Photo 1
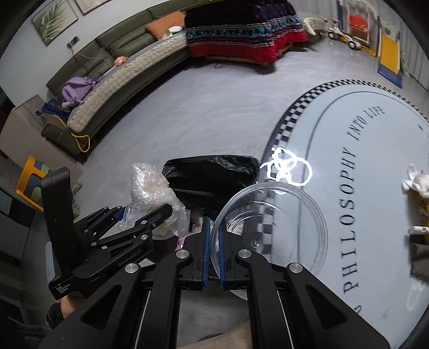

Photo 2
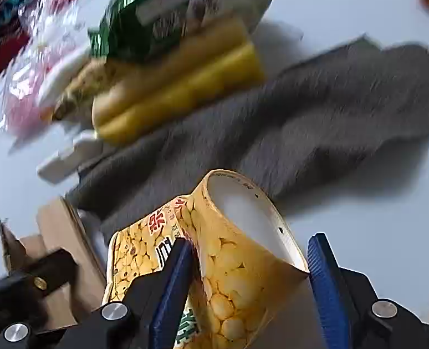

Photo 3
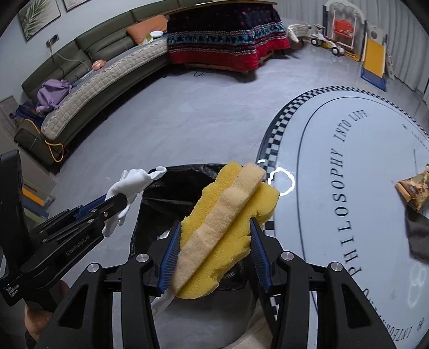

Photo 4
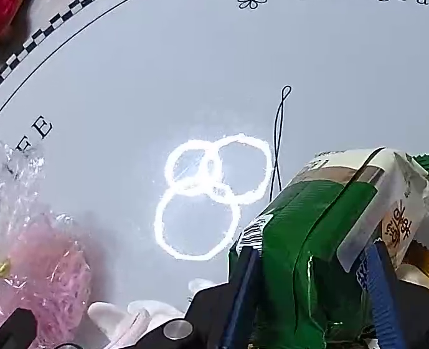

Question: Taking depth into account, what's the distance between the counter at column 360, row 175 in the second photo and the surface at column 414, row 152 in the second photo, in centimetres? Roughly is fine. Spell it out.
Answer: three centimetres

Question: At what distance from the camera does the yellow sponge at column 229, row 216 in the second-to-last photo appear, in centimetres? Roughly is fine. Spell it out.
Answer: eleven centimetres

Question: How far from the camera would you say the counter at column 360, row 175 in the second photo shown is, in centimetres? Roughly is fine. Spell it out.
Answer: sixteen centimetres

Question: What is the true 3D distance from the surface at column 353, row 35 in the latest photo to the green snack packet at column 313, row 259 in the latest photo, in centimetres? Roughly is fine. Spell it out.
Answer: nineteen centimetres

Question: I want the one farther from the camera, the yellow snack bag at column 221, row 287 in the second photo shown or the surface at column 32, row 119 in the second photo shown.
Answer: the surface at column 32, row 119 in the second photo shown

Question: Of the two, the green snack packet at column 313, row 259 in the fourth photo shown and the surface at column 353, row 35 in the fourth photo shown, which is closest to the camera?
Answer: the green snack packet at column 313, row 259 in the fourth photo shown

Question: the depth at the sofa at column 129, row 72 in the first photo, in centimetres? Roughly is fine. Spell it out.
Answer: one hundred two centimetres

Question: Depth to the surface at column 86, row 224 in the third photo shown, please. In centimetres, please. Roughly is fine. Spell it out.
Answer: ten centimetres

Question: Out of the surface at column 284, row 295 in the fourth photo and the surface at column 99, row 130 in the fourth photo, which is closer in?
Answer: the surface at column 284, row 295 in the fourth photo

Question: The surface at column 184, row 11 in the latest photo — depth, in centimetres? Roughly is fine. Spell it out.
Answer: twenty-nine centimetres

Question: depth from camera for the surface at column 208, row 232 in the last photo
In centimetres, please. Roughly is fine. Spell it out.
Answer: twenty centimetres

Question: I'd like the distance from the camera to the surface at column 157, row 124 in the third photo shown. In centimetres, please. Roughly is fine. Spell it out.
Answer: one hundred seven centimetres

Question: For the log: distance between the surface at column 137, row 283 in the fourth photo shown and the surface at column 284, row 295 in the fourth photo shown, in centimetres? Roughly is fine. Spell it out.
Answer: twelve centimetres

